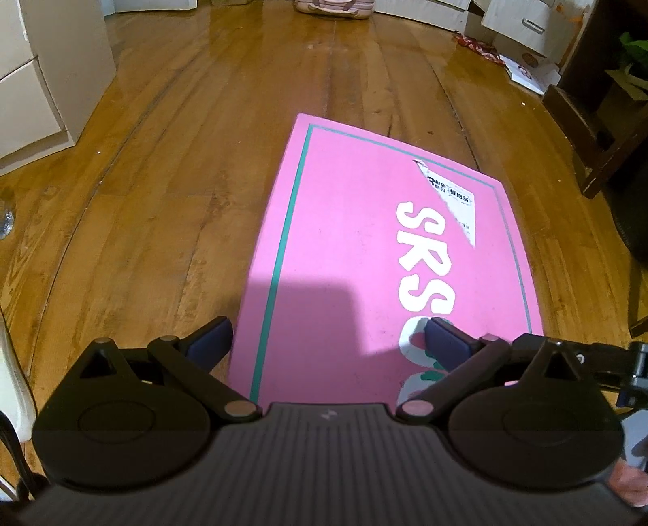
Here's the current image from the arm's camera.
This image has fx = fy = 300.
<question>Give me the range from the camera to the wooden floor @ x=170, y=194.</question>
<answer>Close to 35 cm.</answer>
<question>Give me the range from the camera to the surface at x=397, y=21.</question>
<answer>Close to 87 cm.</answer>
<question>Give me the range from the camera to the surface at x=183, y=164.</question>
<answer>Close to 38 cm.</answer>
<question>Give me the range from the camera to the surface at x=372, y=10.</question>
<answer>Close to 82 cm.</answer>
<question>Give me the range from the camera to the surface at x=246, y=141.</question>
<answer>Close to 41 cm.</answer>
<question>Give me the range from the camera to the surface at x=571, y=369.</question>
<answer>Close to 6 cm.</answer>
